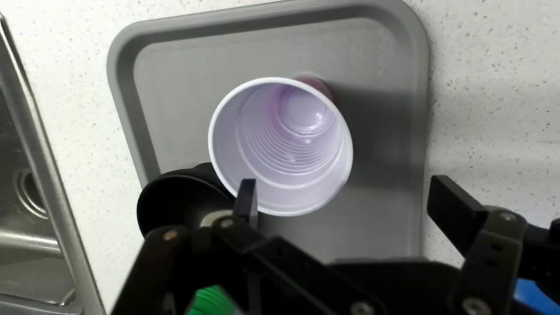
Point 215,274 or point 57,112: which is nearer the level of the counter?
Point 57,112
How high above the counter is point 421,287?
Around 9 inches
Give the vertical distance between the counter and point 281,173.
Around 3 inches
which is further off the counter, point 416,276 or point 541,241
Point 416,276
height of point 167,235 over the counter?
Around 9 inches
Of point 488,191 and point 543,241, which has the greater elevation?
Point 543,241
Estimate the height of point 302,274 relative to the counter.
Around 9 inches
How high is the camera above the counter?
Around 12 inches
